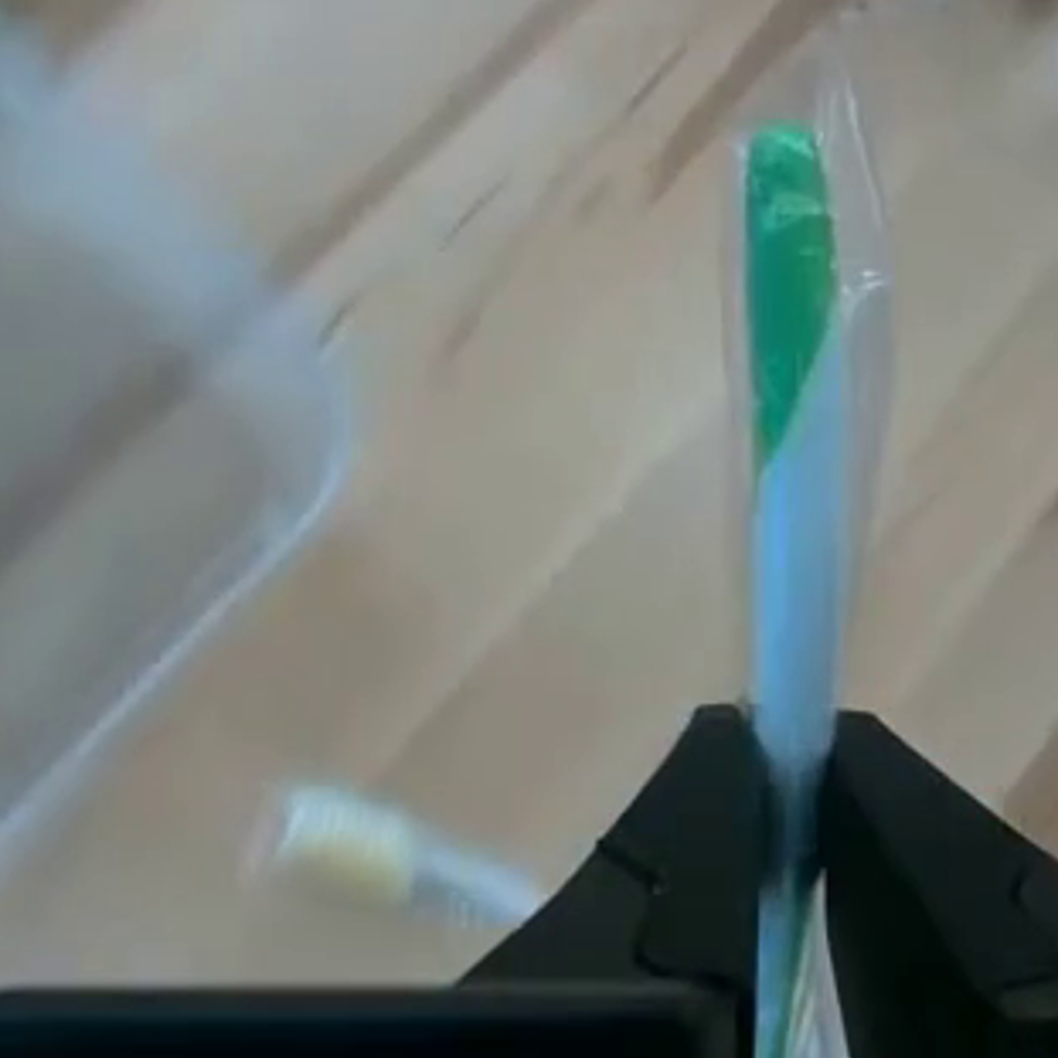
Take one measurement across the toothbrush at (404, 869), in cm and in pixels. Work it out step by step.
Real size ≈ 1.9 cm
Opposite edges: (391, 904), (423, 825)
Size in pixels = sqrt((423 - 391)^2 + (904 - 825)^2) = 85 px
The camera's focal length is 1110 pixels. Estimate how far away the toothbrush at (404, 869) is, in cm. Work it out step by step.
Distance = focal length * real size / size in pixels = 1110 * 1.9 / 85 = 24.8 cm
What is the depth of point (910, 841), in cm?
7.7
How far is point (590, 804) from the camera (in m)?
0.27
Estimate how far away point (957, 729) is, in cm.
30.0
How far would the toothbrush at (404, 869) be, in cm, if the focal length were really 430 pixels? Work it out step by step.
Distance = focal length * real size / size in pixels = 430 * 1.9 / 85 = 9.6 cm
